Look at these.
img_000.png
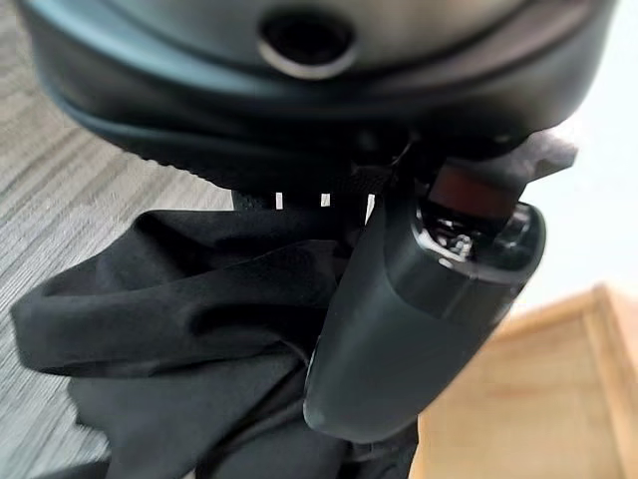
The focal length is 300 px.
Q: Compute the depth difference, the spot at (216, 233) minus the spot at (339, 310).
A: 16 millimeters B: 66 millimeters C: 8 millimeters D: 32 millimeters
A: D
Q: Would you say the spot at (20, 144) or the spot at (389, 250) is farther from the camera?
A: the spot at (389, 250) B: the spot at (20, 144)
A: B
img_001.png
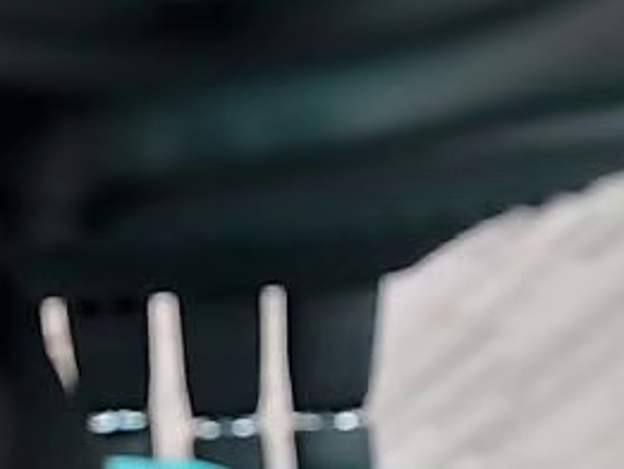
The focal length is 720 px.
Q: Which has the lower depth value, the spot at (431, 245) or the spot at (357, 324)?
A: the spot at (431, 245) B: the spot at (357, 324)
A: A
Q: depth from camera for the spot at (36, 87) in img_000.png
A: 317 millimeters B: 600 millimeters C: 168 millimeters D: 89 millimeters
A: B
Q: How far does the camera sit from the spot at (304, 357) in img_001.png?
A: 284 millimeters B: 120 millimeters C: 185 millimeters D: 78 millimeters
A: B
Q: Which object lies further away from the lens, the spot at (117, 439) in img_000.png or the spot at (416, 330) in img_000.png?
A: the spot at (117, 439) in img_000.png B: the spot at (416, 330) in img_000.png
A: A
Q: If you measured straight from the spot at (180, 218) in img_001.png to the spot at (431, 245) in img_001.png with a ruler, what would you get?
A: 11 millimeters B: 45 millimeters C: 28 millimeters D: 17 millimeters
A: C
